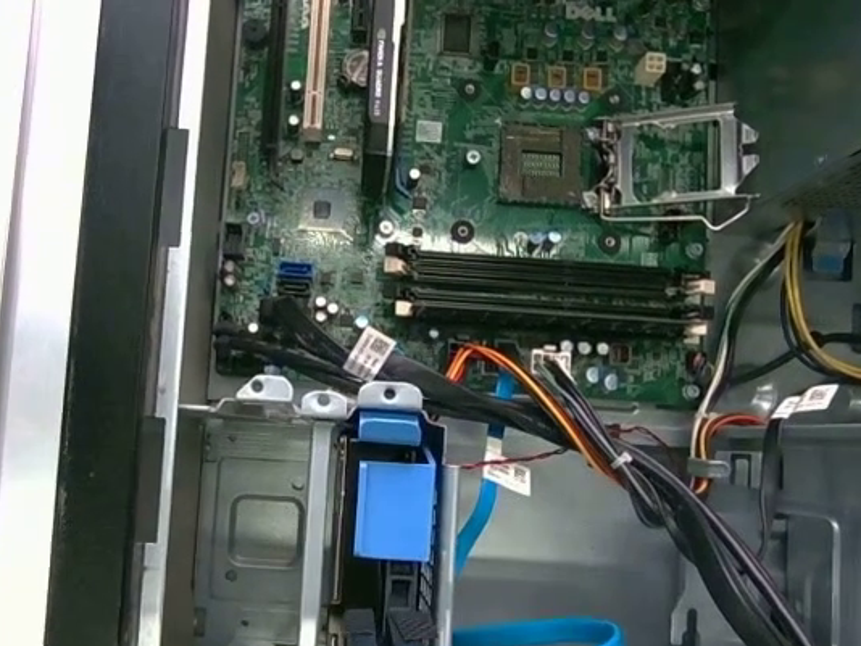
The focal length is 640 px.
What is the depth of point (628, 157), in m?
0.317
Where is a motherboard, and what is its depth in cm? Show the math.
Location: (508, 194)
Endpoints: (227, 167), (705, 205)
Size in the image = sqrt((705 - 227)^2 + (205 - 167)^2) = 480 px
Real size ≈ 23.8 cm
Depth = focal length * real size / size in the image = 640 * 23.8 / 480 = 31.7 cm
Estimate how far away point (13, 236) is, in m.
0.339
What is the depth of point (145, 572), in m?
0.162
